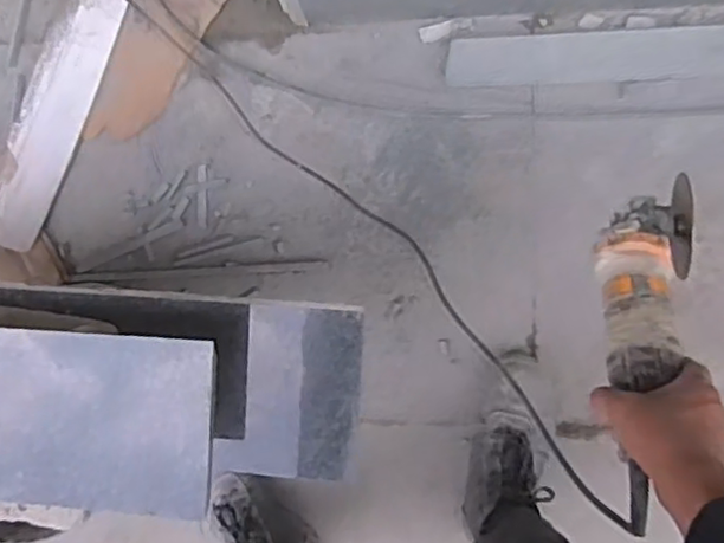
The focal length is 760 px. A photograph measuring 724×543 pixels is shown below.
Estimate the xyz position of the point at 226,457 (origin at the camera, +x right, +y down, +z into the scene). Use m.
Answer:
(-0.167, 0.219, 0.923)

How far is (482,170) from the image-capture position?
47.13 inches

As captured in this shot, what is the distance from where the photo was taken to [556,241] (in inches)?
48.46

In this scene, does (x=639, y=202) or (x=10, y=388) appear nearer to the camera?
(x=10, y=388)

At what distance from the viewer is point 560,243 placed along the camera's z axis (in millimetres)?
1232

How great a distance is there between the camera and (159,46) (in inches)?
45.35

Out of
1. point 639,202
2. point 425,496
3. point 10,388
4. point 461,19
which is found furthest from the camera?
point 425,496

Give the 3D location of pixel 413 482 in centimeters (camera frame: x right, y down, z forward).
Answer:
(7.2, 32.8, 126.9)

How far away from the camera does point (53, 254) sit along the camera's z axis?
1.207 m

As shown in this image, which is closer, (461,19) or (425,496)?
(461,19)

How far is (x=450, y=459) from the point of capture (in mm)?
1255

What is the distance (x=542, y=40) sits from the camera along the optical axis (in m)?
1.162

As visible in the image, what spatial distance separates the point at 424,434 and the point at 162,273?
48.4 cm

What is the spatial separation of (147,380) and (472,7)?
2.418 ft

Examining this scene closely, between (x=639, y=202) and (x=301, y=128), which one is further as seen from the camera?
(x=301, y=128)

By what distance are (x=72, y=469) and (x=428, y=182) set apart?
67.7 cm

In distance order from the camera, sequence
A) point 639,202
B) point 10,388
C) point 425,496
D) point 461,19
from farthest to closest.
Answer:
point 425,496
point 461,19
point 639,202
point 10,388

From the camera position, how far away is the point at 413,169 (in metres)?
1.196

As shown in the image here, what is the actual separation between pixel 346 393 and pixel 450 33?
1.914ft

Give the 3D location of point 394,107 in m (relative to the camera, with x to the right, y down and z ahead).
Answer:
(0.045, -0.258, 1.182)

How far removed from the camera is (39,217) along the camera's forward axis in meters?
1.198

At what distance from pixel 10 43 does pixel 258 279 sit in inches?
22.75

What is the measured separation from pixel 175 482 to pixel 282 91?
2.109 ft
